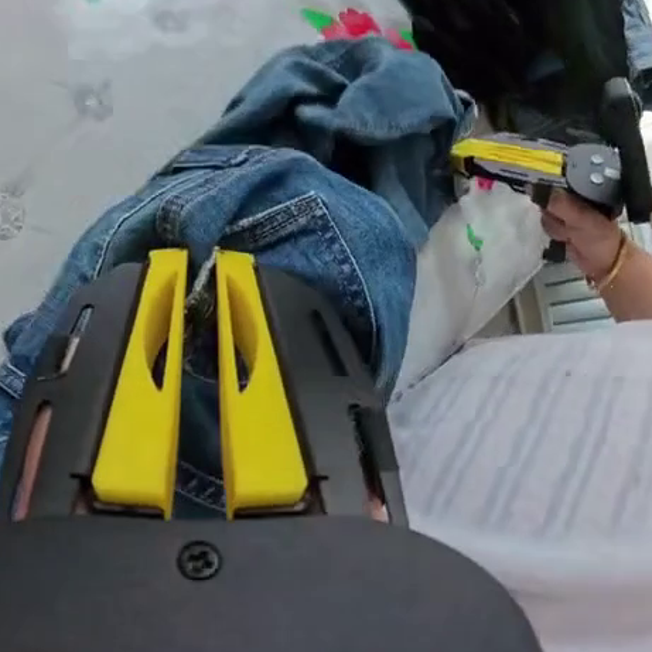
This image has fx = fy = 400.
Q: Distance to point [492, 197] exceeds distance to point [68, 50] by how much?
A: About 421 mm
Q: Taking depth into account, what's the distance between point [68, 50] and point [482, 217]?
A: About 629 mm
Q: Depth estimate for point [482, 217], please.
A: About 634 mm
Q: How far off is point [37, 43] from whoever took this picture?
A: About 227 mm
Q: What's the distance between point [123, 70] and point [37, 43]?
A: About 89 mm
